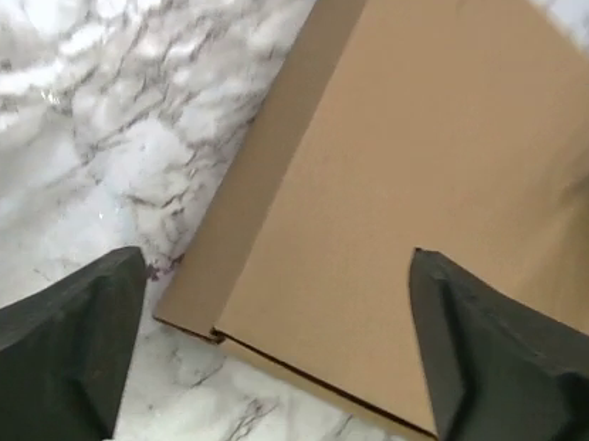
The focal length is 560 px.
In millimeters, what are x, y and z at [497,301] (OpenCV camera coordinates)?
(39, 15, 106)

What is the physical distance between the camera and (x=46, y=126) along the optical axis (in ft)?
0.764

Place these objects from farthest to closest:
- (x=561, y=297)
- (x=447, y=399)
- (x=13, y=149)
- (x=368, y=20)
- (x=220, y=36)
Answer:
(x=561, y=297) → (x=220, y=36) → (x=368, y=20) → (x=13, y=149) → (x=447, y=399)

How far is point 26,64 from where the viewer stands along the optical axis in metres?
0.227

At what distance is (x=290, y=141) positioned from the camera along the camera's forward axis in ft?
0.807

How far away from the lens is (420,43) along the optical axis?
279 millimetres

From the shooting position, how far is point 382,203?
0.262m

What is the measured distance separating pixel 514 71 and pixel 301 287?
186 millimetres

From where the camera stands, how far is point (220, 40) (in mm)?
284

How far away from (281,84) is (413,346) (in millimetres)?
149

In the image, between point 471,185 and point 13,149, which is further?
point 471,185

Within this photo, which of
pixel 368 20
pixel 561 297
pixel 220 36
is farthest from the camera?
pixel 561 297

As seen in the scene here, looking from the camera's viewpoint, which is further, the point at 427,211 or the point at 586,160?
the point at 586,160

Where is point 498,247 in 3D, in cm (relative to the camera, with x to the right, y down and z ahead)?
(11.2, 1.5, 30.4)

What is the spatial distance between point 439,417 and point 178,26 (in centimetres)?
21.9

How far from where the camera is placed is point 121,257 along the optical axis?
0.136m

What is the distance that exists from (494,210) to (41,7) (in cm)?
24.3

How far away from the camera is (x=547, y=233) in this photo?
324mm

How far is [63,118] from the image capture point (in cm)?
23.7

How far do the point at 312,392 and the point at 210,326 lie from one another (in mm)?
61

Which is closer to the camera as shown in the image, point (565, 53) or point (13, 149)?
point (13, 149)

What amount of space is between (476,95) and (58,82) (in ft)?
0.688

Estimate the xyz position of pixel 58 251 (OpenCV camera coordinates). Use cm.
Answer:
(-10.0, 1.3, 23.8)
